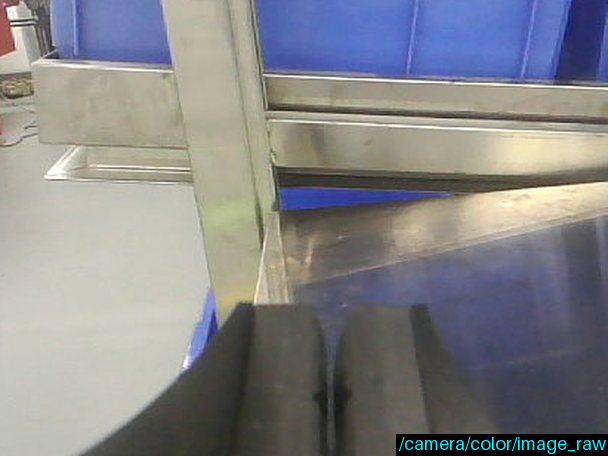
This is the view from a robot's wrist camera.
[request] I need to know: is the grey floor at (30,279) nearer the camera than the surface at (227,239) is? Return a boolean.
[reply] false
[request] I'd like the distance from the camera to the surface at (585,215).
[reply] 52.3 centimeters
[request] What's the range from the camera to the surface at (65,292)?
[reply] 204.5 centimeters
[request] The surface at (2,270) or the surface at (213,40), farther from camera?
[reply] the surface at (2,270)
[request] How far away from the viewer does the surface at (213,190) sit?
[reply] 58.0 centimeters
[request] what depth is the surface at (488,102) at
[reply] 61.0 centimeters
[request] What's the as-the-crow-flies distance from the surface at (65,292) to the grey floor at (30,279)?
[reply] 17.3 centimeters
